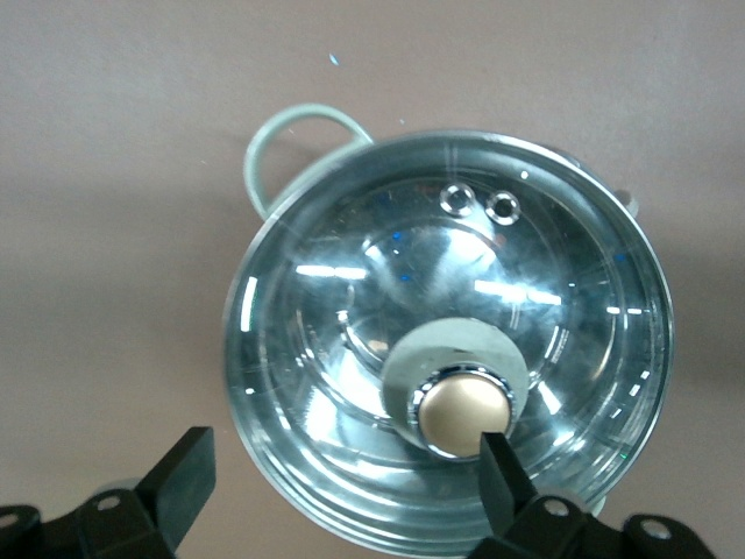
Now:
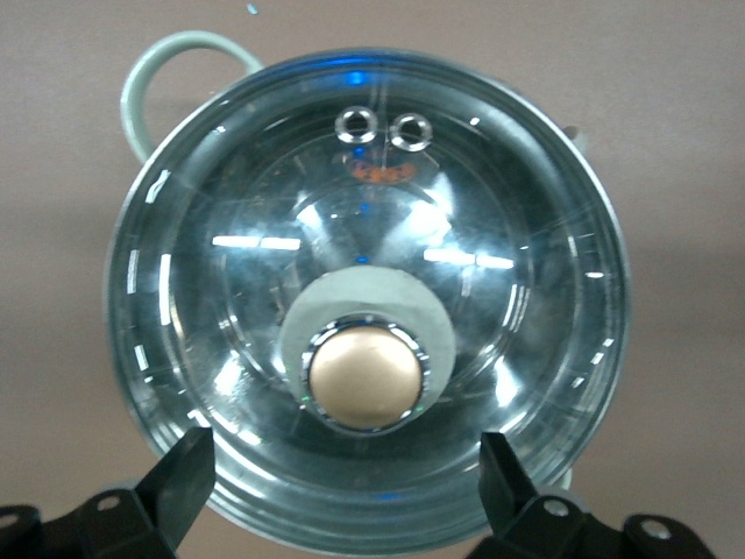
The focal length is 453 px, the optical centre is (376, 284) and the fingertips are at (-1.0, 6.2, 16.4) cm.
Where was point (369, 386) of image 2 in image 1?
[469, 422]
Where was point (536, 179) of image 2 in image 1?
[590, 235]
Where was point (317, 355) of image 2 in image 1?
[426, 396]
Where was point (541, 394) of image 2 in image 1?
[583, 423]
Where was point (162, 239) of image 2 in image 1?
[270, 277]
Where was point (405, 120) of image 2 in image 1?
[499, 197]
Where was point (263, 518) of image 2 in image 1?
[342, 521]
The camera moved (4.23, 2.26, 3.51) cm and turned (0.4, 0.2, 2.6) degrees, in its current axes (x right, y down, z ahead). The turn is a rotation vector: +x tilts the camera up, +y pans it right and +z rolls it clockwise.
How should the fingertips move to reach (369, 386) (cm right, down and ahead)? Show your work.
In image 1: (469, 422)
Lens distortion: small
Corrected for the turn = (469, 422) rotated by (-0.4, -0.2, -2.6) degrees = (474, 421)
Disparity in x = 474 - 369 = 105 px
Pixels from centre = 474 - 376 = 98 px
Depth = (focal length × move right - pixels from centre × move ahead) / disparity = (453 × 4.23 - 98 × 3.51) / 105 = (1916.19 - 343.98) / 105 = 1572.21 / 105 = 15.0 cm
Right of the camera = (x - centre x) × depth / focal length = (369 - 376) × 15.0 / 453 = -0.2 cm
Down from the camera = (y - centre y) × depth / focal length = (386 - 284) × 15.0 / 453 = 3.4 cm
From the fingertips = (right, down, depth) - fingertips = (-0.2, 3.4, 15.0) - (-1.0, 6.2, 16.4) = (0.8, -2.8, -1.4) cm
Between the fingers? no
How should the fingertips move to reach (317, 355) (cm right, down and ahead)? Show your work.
In image 1: (426, 396)
Lens distortion: small
Corrected for the turn = (426, 396) rotated by (-0.4, -0.2, -2.6) degrees = (430, 397)
Disparity in x = 430 - 317 = 113 px
Pixels from centre = 430 - 376 = 54 px
Depth = (focal length × move right - pixels from centre × move ahead) / disparity = (453 × 4.23 - 54 × 3.51) / 113 = (1916.19 - 189.54) / 113 = 1726.65 / 113 = 15.3 cm
Right of the camera = (x - centre x) × depth / focal length = (317 - 376) × 15.3 / 453 = -2.0 cm
Down from the camera = (y - centre y) × depth / focal length = (355 - 284) × 15.3 / 453 = 2.4 cm
From the fingertips = (right, down, depth) - fingertips = (-2.0, 2.4, 15.3) - (-1.0, 6.2, 16.4) = (-1.0, -3.8, -1.1) cm
Between the fingers? no
